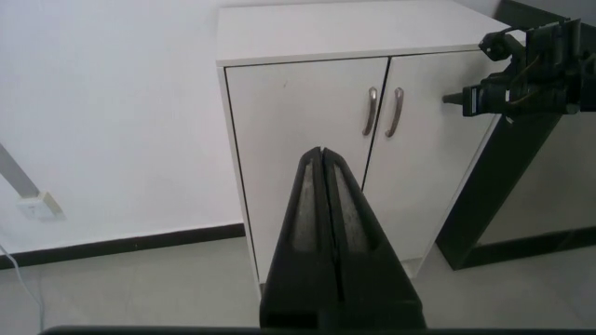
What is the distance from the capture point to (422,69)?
492 mm

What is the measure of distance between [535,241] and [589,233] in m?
0.26

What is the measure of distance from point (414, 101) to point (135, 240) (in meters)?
1.01

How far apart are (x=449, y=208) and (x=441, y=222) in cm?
5.6

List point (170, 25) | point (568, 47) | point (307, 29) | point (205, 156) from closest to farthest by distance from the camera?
point (568, 47), point (307, 29), point (170, 25), point (205, 156)

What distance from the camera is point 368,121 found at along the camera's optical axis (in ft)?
1.71

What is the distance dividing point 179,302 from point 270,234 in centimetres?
52.7

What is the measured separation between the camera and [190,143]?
85.3cm

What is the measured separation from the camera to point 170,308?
0.98 meters

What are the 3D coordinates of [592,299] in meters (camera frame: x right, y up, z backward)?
(1.022, -0.439, -1.043)

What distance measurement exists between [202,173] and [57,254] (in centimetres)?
62.7

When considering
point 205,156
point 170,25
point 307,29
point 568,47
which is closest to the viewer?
point 568,47

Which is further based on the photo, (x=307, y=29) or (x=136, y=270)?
(x=136, y=270)

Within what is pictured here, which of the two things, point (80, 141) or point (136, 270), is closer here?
point (80, 141)

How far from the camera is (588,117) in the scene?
0.67 metres

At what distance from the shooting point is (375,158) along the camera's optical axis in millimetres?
606

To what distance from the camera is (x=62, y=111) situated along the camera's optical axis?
73.1cm

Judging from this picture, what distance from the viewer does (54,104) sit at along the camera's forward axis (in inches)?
28.27

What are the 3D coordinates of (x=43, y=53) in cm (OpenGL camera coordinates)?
(-54.4, 25.5, -64.3)

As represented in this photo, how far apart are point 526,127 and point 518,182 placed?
150 millimetres

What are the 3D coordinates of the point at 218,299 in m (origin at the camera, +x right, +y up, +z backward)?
(-0.260, -0.420, -1.000)

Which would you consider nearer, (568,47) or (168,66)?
(568,47)

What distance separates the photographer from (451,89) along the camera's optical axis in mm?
534
